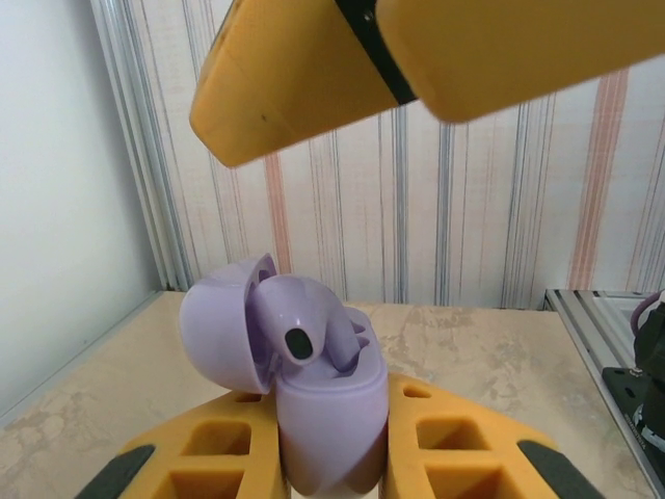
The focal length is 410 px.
Please state how far the purple earbud at 301,316 has to travel left/right, up/down and forward/back, in directions relative to the camera, to get to the lid at 224,343. Give it in m.
0.013 meters left, then 0.005 meters down, then 0.002 meters forward
Quick check: is the purple earbud too wide for fingers that open to 0.0087 meters?
A) No B) Yes
B) Yes
